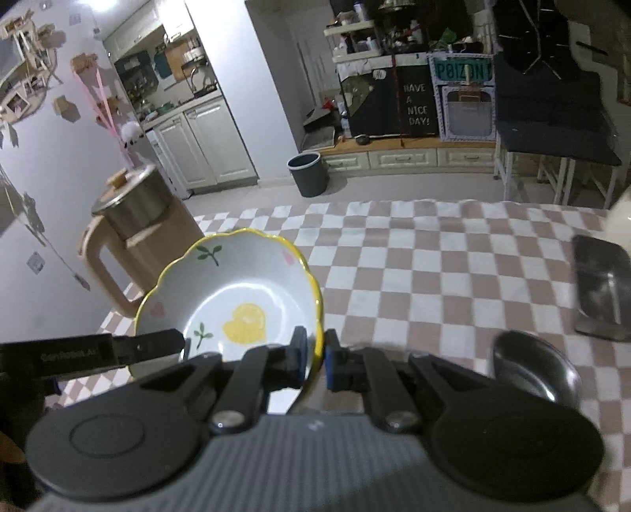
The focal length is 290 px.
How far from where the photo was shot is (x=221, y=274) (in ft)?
0.600

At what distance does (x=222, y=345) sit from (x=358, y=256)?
0.283m

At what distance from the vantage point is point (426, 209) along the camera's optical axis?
1.450 ft

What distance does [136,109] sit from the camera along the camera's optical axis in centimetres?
248.4

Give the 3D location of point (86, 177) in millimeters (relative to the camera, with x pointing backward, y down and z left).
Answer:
(-747, -318, 799)

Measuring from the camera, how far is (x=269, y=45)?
1529 millimetres

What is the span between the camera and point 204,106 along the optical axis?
6.313 feet

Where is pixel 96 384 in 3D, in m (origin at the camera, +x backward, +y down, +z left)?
(-0.365, 0.199, 0.376)

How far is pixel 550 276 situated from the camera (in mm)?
292

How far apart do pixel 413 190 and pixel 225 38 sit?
1643mm

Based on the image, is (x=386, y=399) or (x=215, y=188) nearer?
(x=386, y=399)

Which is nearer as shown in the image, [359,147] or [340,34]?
[340,34]

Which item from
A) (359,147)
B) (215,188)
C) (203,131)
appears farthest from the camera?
(215,188)

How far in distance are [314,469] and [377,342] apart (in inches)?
11.18

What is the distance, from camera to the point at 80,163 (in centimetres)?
71.2

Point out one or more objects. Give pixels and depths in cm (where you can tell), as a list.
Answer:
- checkered tablecloth [434, 268]: 36.3 cm
- steel tray [603, 288]
- rounded steel vessel [532, 366]: 21.8 cm

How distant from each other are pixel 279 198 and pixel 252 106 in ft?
2.396

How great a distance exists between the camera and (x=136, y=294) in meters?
0.509
